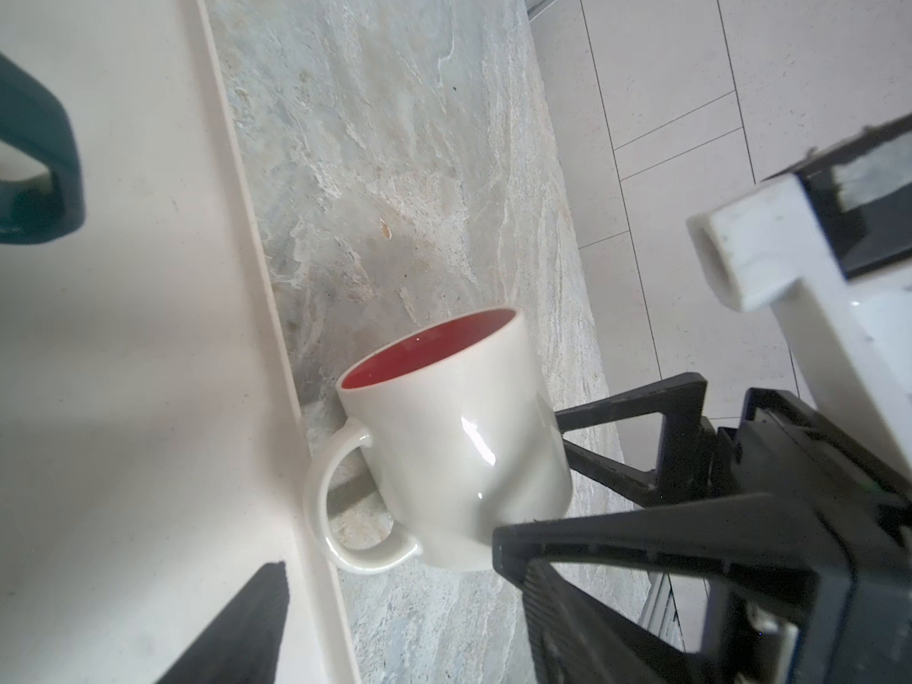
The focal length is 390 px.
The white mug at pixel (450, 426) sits 13.6 cm from the camera.
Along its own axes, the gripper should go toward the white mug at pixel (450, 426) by 1.4 cm to the right and 0.5 cm up.
